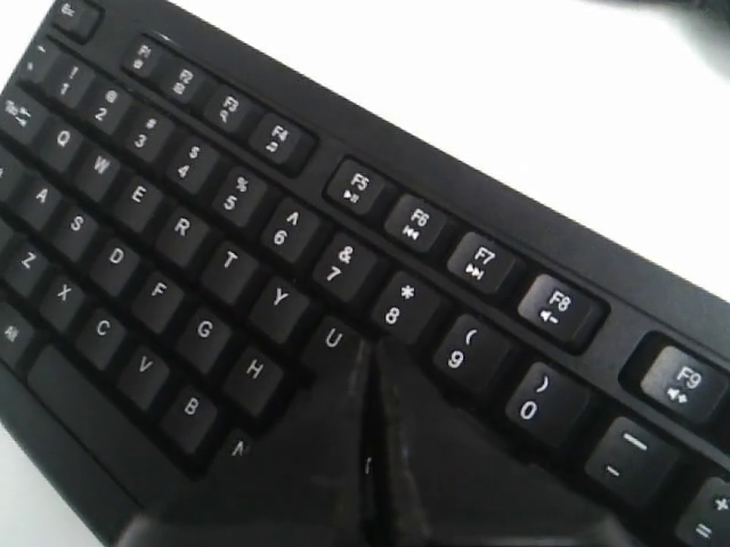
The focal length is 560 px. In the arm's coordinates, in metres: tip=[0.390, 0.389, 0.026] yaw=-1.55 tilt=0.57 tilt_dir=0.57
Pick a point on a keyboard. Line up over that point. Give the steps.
Keyboard: pixel (219, 227)
Where the gripper would land: (390, 398)
Offset right in the picture ≈ -0.052 m
Offset up in the picture ≈ 0.044 m
Picture right, in the arm's axes = (cos(yaw), sin(yaw)) = (cos(-1.55), sin(-1.55)) = (0.021, -1.000)
Picture up, in the arm's axes = (-sin(yaw), cos(yaw)) = (1.000, 0.021)
Move = offset right × picture right + offset up × picture up = -0.052 × (0.021, -1.000) + 0.044 × (1.000, 0.021) = (0.043, 0.053) m
New position = tip + move = (0.390, 0.389) + (0.043, 0.053) = (0.433, 0.442) m
Distance to move = √(0.043² + 0.053²) = 0.068 m
Already lined up (within 0.02 m)? 0.068 ≥ 0.02, so no
